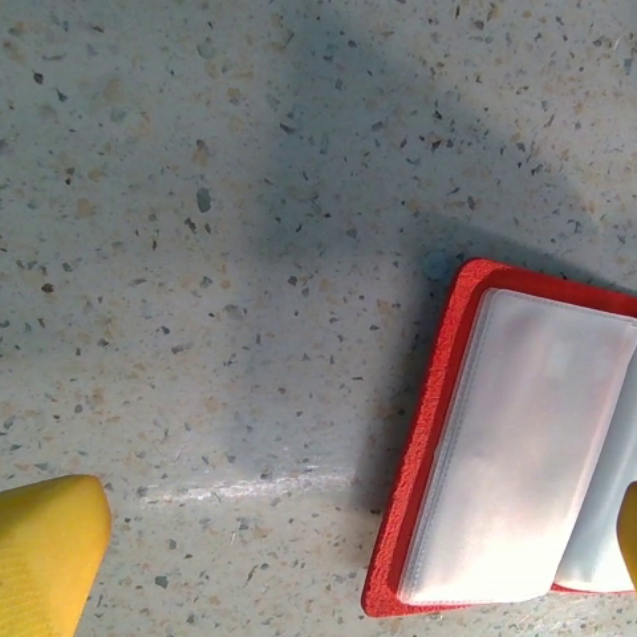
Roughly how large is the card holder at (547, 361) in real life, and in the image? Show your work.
Actual size ~ 9.7 cm
Edge pixels: (477, 601), (565, 303)
Size in the image = sqrt((565 - 477)**2 + (601 - 303)**2) = 311 px
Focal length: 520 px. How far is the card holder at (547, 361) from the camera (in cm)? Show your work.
Distance = focal length * actual size / size in the image = 520 * 9.7 / 311 = 16.2 cm
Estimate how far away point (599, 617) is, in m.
0.196
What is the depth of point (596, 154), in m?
0.151
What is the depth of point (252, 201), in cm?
12.7
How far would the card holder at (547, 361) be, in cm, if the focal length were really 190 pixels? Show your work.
Distance = focal length * actual size / size in the image = 190 * 9.7 / 311 = 5.9 cm
